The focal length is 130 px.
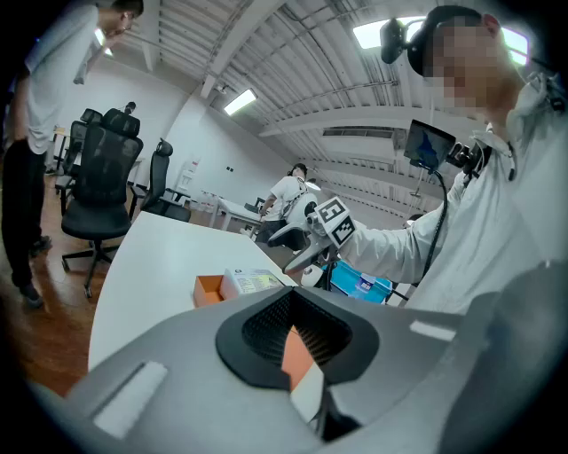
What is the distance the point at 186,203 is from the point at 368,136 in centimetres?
404.7

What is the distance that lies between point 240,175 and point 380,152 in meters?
3.430

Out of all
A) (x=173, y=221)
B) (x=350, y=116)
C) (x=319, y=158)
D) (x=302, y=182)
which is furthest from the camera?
(x=319, y=158)

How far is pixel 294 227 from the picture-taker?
1.103ft

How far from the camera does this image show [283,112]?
2541 mm

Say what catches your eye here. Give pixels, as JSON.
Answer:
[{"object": "pack", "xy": [253, 281]}]

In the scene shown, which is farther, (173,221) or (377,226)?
(377,226)

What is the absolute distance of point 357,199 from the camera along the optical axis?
175.47 inches

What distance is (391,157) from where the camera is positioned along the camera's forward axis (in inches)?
77.06

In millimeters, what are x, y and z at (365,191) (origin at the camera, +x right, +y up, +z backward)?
(2776, 1188, -4219)

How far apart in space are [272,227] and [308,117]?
8.073 ft

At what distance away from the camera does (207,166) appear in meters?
2.871

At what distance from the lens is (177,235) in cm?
43.4

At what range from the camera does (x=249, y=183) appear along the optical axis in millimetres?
3843

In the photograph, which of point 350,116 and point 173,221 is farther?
point 350,116

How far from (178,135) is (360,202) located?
5.811m

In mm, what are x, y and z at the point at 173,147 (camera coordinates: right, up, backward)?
(-2451, 1714, -2168)

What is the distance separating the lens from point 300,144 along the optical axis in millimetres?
3610
